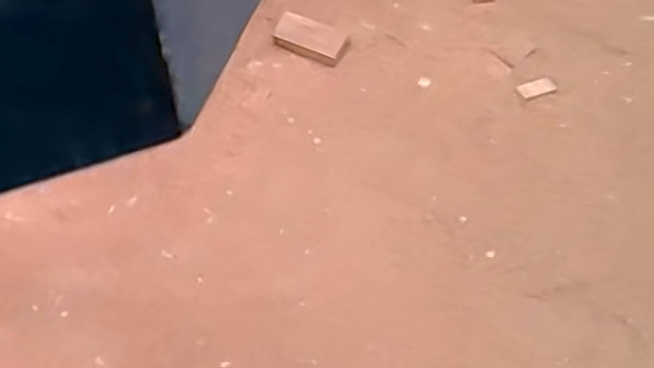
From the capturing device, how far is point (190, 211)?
102.5cm

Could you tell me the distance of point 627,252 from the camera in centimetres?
92.0

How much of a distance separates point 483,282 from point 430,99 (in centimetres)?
33.1

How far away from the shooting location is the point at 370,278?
927 millimetres

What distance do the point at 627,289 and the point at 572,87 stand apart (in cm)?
34.9

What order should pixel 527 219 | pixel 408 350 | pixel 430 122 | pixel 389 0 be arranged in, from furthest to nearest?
pixel 389 0, pixel 430 122, pixel 527 219, pixel 408 350

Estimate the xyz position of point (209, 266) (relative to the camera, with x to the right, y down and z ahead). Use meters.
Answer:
(-0.166, 0.116, 0.969)

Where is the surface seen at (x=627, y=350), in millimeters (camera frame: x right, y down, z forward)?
(365, 202, 835)

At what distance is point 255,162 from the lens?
106.9 cm

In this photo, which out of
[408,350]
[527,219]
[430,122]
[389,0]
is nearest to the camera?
[408,350]

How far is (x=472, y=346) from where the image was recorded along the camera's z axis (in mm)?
867

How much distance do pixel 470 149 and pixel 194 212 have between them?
427 millimetres

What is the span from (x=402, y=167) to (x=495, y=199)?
0.15m

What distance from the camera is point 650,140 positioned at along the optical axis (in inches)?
40.06

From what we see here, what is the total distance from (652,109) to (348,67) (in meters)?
0.48

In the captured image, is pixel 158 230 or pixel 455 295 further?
pixel 158 230

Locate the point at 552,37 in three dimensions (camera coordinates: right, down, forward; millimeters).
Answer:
(374, -244, 1143)

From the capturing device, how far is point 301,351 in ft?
2.87

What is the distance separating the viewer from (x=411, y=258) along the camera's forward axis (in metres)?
0.93

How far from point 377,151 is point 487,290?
28.8cm

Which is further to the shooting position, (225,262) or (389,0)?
(389,0)

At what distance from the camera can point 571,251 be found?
36.09 inches

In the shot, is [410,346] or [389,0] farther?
[389,0]
